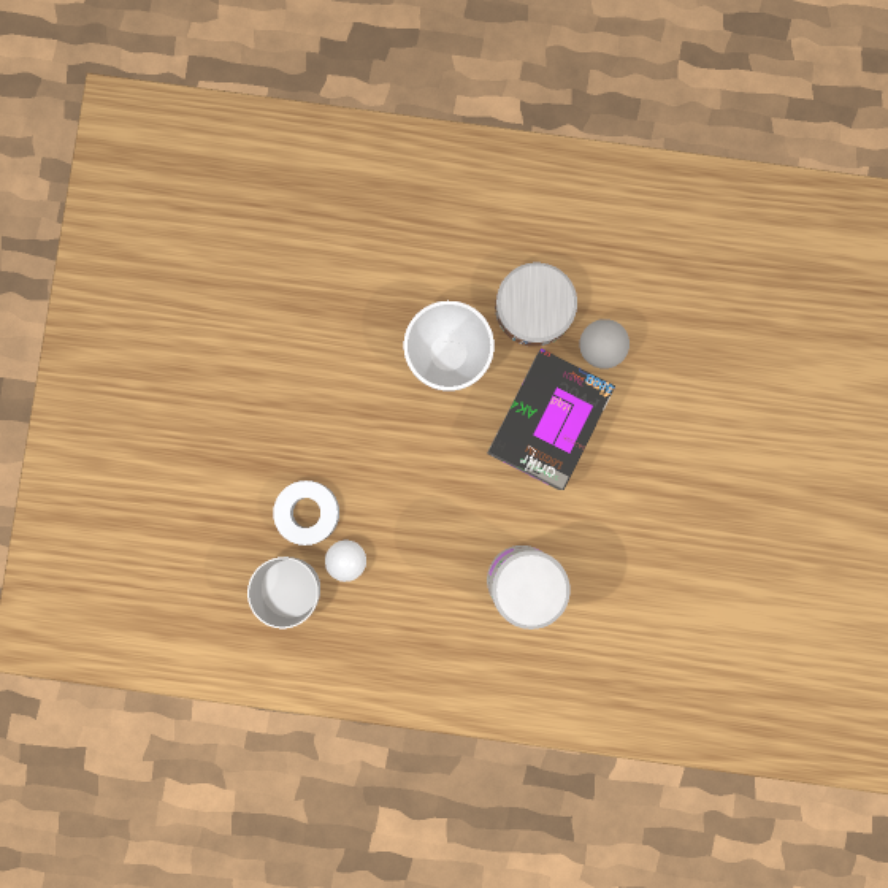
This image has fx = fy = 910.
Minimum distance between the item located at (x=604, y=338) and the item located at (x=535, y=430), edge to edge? 0.012 meters
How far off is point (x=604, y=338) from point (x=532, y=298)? 0.087 meters
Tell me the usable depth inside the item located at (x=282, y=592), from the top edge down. 0.045 meters
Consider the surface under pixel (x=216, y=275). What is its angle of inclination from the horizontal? 0 deg
